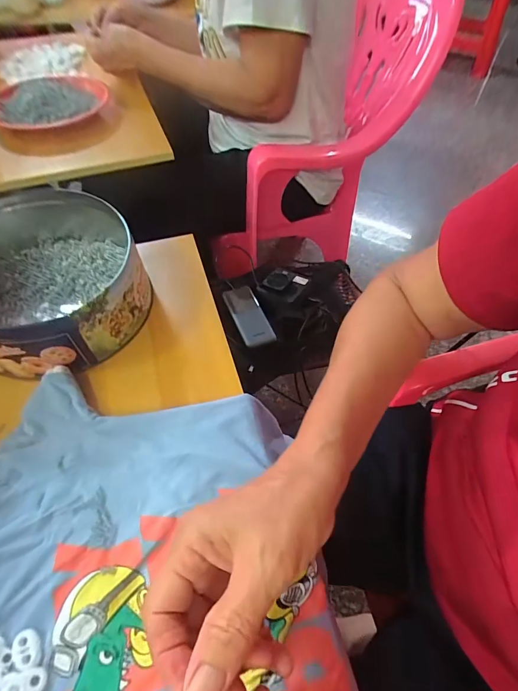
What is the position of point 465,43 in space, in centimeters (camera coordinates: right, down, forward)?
(99.9, -143.8, 184.8)

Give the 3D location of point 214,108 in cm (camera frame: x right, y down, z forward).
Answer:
(-8.0, -43.4, 72.0)

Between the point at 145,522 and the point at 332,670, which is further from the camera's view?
the point at 145,522

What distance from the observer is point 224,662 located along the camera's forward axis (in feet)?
0.492

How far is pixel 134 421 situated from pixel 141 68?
707 mm

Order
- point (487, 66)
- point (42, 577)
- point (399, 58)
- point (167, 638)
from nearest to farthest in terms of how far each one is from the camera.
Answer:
1. point (167, 638)
2. point (42, 577)
3. point (399, 58)
4. point (487, 66)

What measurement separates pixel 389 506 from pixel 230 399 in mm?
212

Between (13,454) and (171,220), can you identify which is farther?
(171,220)

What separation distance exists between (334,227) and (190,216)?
0.358 meters

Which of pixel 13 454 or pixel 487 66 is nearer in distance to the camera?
pixel 13 454

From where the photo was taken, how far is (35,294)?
0.406m

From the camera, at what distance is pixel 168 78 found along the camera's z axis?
71.9cm

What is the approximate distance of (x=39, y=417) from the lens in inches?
12.48

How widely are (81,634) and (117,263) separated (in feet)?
1.131

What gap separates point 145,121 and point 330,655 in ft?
2.641

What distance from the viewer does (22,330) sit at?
0.300 m

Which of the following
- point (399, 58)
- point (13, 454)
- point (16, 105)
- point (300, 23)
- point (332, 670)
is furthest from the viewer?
point (399, 58)

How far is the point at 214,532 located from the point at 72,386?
0.703 ft

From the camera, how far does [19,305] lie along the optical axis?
0.399m

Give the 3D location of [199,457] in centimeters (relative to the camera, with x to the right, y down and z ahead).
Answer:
(-4.8, 9.3, 29.3)

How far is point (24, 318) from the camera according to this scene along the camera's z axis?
39.0cm

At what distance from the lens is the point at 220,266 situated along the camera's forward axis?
730 millimetres

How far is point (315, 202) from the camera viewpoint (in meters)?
0.826
